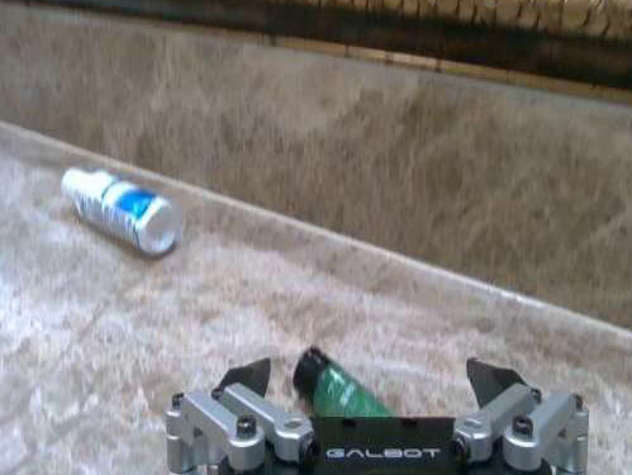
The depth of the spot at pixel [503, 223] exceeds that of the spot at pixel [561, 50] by 5.8 centimetres.
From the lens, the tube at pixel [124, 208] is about 36.7 centimetres away.
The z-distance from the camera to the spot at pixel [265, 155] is 40.6 centimetres.
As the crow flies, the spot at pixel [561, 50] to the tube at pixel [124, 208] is 34.9 centimetres.
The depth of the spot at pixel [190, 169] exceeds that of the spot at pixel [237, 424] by 32.8 centimetres.
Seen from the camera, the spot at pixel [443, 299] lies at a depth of 32.4 centimetres.
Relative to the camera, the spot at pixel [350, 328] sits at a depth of 30.5 centimetres.
